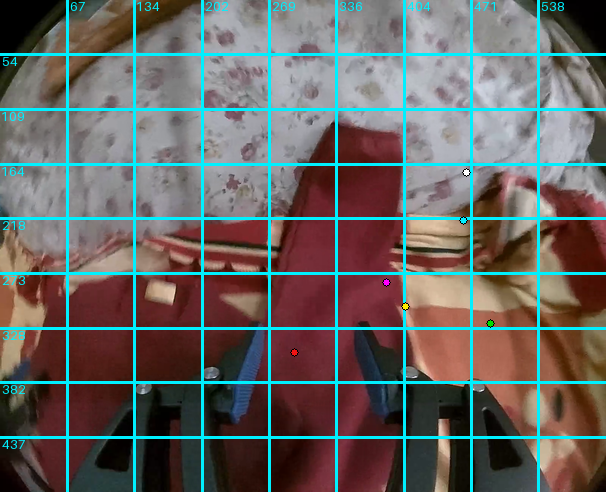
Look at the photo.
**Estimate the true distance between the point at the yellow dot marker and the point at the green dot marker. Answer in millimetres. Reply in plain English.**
approx 97 mm

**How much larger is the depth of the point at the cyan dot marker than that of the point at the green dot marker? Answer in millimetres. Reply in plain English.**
Looks like 41 mm.

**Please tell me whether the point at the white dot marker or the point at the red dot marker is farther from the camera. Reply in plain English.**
The point at the white dot marker is more distant.

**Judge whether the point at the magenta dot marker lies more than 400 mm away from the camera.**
no

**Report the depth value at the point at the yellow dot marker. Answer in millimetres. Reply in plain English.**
Looks like 196 mm.

